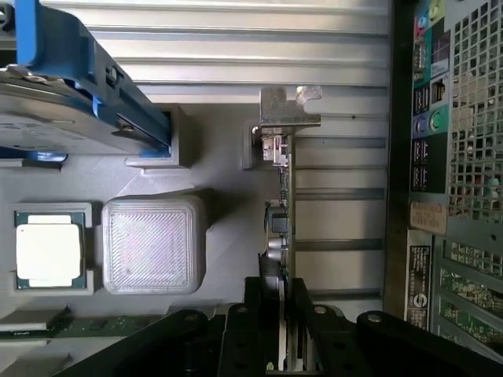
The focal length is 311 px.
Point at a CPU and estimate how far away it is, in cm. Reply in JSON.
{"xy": [48, 250], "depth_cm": 20.6}
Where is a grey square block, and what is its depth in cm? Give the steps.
Position in the image: (153, 244)
Opposite edges: (103, 244), (205, 244)
Apparent span = 205 − 103 = 102 px
Real span ≈ 2.8 cm
Depth = focal length × real span / apparent span = 311 × 2.8 / 102 = 8.5 cm
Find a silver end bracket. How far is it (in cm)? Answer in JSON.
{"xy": [287, 109], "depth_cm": 12.7}
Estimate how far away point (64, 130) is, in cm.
12.9
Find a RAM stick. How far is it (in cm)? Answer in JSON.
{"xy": [78, 327], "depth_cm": 21.3}
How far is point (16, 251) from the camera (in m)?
0.217
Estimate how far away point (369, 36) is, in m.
0.229
